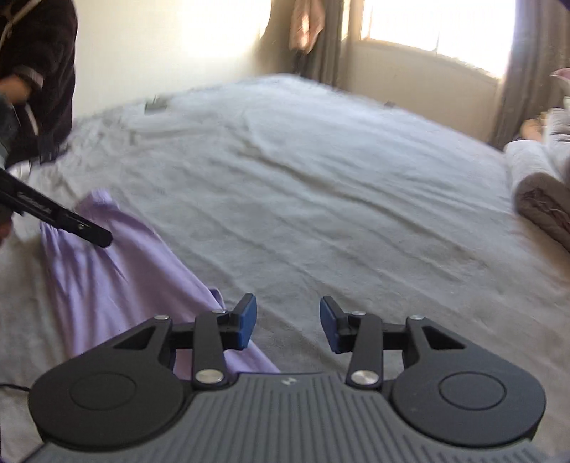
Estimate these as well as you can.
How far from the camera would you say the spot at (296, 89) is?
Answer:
The spot at (296, 89) sits 121.5 cm from the camera.
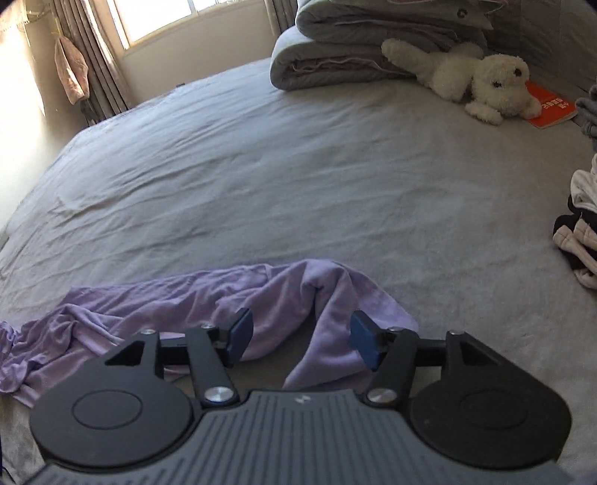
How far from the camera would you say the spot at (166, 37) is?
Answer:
The spot at (166, 37) sits 165.4 cm from the camera.
